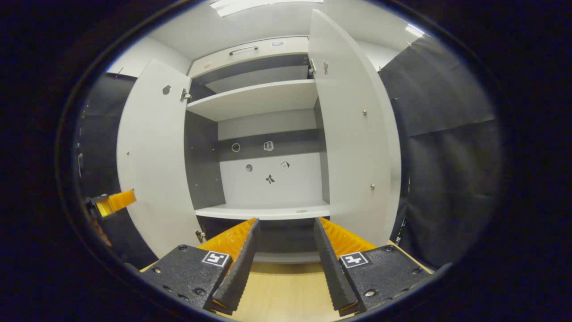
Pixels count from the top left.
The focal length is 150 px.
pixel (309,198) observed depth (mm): 634
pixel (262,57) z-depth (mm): 371
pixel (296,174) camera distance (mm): 631
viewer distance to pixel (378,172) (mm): 130
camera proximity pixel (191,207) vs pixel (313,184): pixel (191,207)
